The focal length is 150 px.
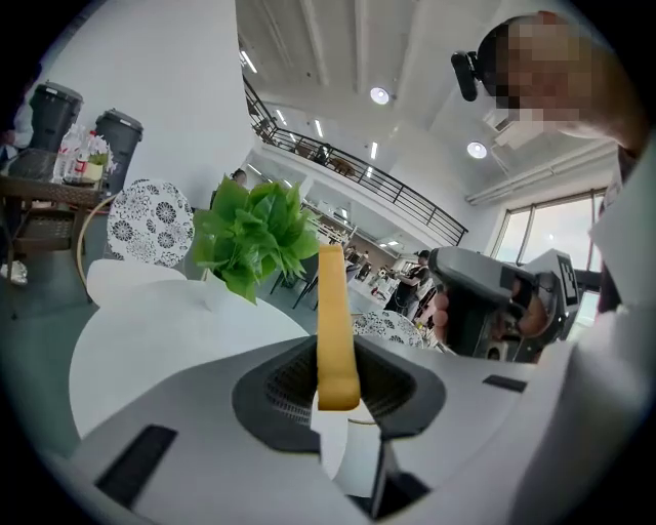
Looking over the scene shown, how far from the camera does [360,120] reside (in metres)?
4.38

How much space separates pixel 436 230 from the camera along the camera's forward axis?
4400 mm

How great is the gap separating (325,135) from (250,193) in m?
9.18

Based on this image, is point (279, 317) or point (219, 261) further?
point (279, 317)

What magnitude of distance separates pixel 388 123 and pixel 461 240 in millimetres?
4740

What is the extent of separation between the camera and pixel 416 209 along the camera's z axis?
4466 millimetres

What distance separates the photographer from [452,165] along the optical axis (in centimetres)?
395.1

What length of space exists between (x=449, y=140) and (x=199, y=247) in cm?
668.1

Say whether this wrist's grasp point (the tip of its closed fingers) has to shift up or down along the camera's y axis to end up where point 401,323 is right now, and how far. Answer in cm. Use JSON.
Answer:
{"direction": "down", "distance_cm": 27.1}

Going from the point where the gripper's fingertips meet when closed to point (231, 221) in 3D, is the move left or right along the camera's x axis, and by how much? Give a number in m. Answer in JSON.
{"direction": "left", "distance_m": 0.168}

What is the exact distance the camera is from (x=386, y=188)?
4.52 meters

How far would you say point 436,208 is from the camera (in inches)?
166.11

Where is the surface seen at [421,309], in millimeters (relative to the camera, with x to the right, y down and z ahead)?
(2473, 1283, 3737)

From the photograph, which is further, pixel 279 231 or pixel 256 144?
pixel 256 144

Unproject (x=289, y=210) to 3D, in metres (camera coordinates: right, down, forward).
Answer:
(-0.068, -0.085, 0.247)

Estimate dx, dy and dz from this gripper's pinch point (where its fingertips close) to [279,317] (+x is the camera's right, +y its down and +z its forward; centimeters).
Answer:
(-16.0, 11.3, 32.6)

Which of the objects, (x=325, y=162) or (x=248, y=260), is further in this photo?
(x=325, y=162)

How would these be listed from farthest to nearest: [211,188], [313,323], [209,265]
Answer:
[211,188]
[313,323]
[209,265]

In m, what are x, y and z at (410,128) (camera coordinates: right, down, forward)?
(2.793, -4.637, 4.038)

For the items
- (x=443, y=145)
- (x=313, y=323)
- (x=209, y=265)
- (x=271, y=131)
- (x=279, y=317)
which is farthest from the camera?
(x=271, y=131)

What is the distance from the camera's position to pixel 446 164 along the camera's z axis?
4.01 meters

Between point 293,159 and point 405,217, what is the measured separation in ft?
13.30

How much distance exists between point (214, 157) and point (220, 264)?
3.62m

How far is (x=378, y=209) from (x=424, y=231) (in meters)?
1.54

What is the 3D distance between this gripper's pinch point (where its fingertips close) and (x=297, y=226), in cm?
20.3

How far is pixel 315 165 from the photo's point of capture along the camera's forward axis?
445.8 centimetres

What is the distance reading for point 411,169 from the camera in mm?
4339
